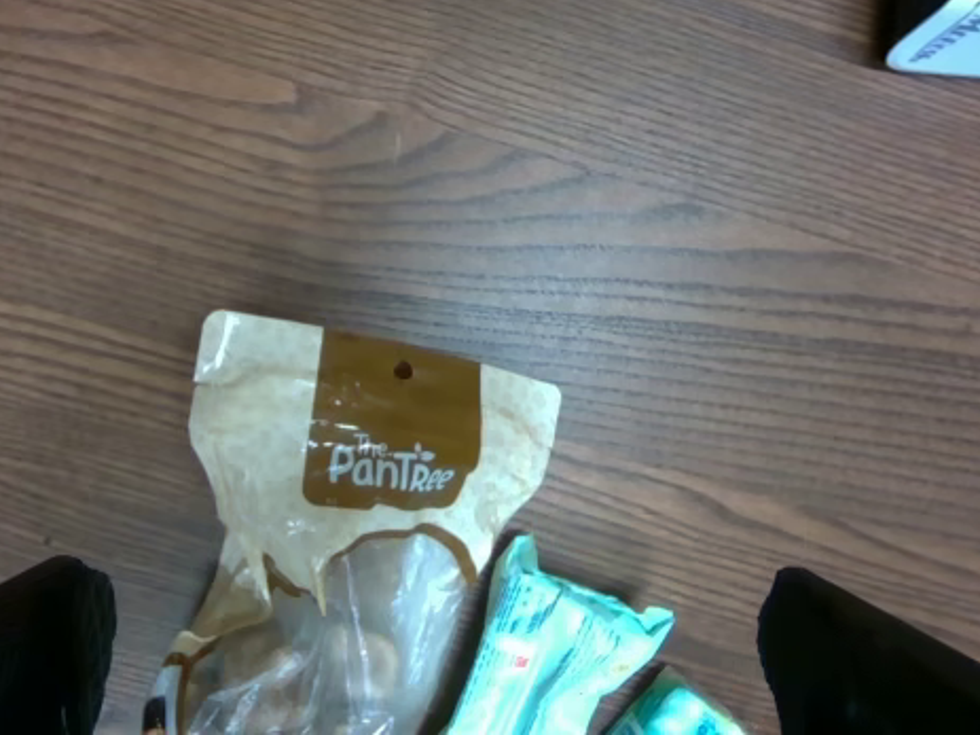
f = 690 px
Q1. If motion from the pantree pouch at pixel (373, 441)'s position to the teal wrapper at pixel (566, 642)'s position continued one more equal step, would it end up to the right or left of the teal wrapper at pixel (566, 642)?
A1. right

Q2. During a right-to-left gripper sweep in the camera's view, is the teal wrapper at pixel (566, 642) reached before or after the gripper's present spot?
A2. before

